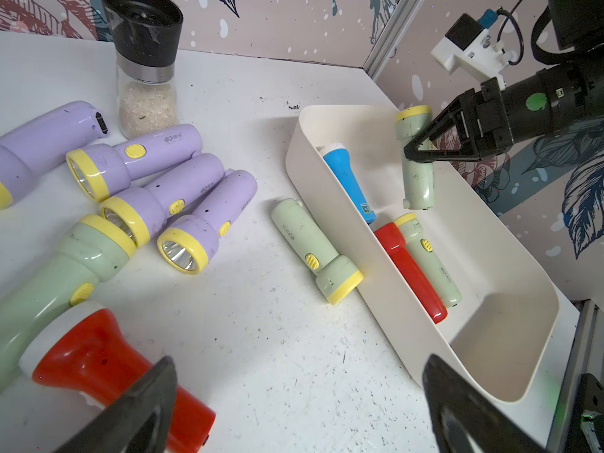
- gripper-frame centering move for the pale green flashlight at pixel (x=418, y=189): Right by 6.1 inches, down by 1.0 inches.
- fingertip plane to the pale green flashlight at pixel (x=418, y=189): 9.7 inches.
